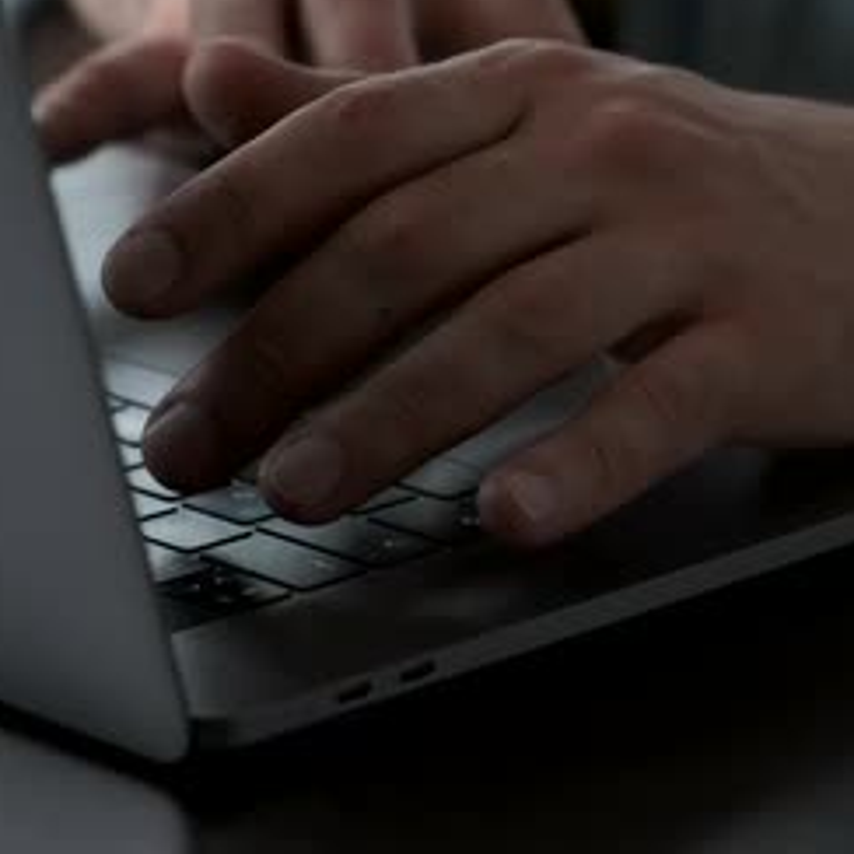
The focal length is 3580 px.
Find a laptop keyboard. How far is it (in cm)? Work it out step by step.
Location: (274, 547)
Edge pixels: (141, 530), (477, 533)
Size in the image = √((477 - 141)² + (533 - 530)²) = 336 px
Physical size ≈ 6.2 cm
Depth = focal length × physical size / size in the image = 3580 × 6.2 / 336 = 66.1 cm
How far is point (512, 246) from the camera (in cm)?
71.0
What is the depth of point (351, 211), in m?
0.715
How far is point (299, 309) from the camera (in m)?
0.690
